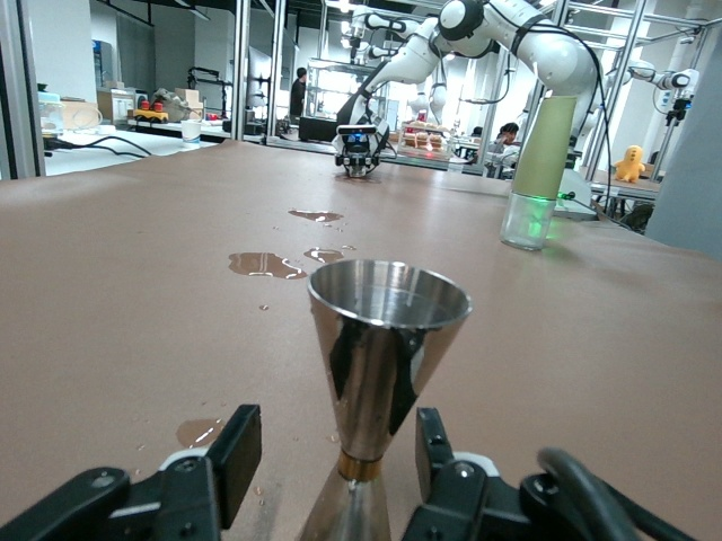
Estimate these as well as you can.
The direct distance between the metal measuring cup at (387, 351) and point (684, 170) works out to 205.7cm.
Measured from the camera, the closer of point (448, 23) and the metal measuring cup at (387, 351) is the metal measuring cup at (387, 351).
Seen from the camera, point (161, 459) lies at a depth of 20.6cm.
Seen from the camera, point (684, 170) lies at a depth of 169.4cm.
Of the two, point (63, 429) and point (265, 401), the farther is point (265, 401).
Between point (161, 154) and point (288, 418), the object deeper in the scene is point (161, 154).
